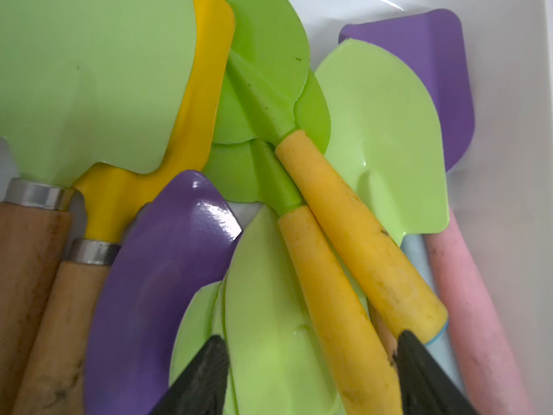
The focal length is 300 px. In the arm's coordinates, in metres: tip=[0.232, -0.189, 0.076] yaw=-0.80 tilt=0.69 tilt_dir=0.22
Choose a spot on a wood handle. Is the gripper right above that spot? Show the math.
Wood handle: pixel (23, 243)
Spot straight below the gripper: (273, 305)
Error right in the image: about -0.087 m
Error up in the image: about 0.031 m
Image right, in the arm's axes = (cos(yaw), sin(yaw)) = (cos(-0.80), sin(-0.80)) = (0.697, -0.717)
Image up, in the arm's axes = (-sin(yaw), cos(yaw)) = (0.717, 0.697)
Move = error right * image right + error up * image up = -0.087 * (0.697, -0.717) + 0.031 * (0.717, 0.697) = (-0.038, 0.084) m
Target = tip + move = (0.232, -0.189) + (-0.038, 0.084) = (0.194, -0.105) m
Length of the move = sqrt((-0.038)^2 + 0.084^2) = 0.092 m
Lined up (within 0.02 m)? 0.092 >= 0.02, so no
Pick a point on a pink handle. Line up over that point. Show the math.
Pink handle: pixel (496, 388)
Spot straight below the gripper: (273, 305)
Error right in the image: about 0.087 m
Error up in the image: about -0.031 m
Image right, in the arm's axes = (cos(yaw), sin(yaw)) = (cos(-0.80), sin(-0.80)) = (0.697, -0.717)
Image up, in the arm's axes = (-sin(yaw), cos(yaw)) = (0.717, 0.697)
Move = error right * image right + error up * image up = 0.087 * (0.697, -0.717) + (-0.031) * (0.717, 0.697) = (0.038, -0.084) m
Target = tip + move = (0.232, -0.189) + (0.038, -0.084) = (0.270, -0.273) m
Length of the move = sqrt(0.038^2 + (-0.084)^2) = 0.092 m
Already lined up (within 0.02 m)? 0.092 >= 0.02, so no
